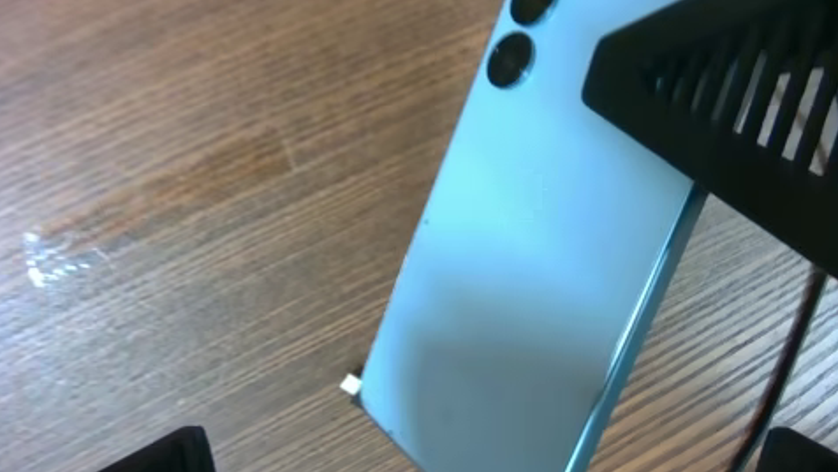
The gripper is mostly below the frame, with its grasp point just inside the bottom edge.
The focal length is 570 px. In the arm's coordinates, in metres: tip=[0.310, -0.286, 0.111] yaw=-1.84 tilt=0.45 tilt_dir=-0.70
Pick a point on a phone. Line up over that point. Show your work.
Phone: pixel (558, 217)
Going straight down, the gripper lands at: (455, 392)
Gap right in the picture ≈ 0.021 m
Gap up in the picture ≈ 0.040 m
Picture right, in the arm's axes = (cos(yaw), sin(yaw)) = (cos(-1.84), sin(-1.84)) = (-0.266, -0.964)
Picture up, in the arm's axes = (-sin(yaw), cos(yaw)) = (0.964, -0.266)
Move = gap right · picture right + gap up · picture up = 0.021 · (-0.266, -0.964) + 0.040 · (0.964, -0.266) = (0.033, -0.031) m
Target = tip + move = (0.310, -0.286) + (0.033, -0.031) = (0.343, -0.317) m
Length of the move = √(0.033² + (-0.031)²) = 0.045 m
Already lined up (within 0.02 m)? 0.045 ≥ 0.02, so no
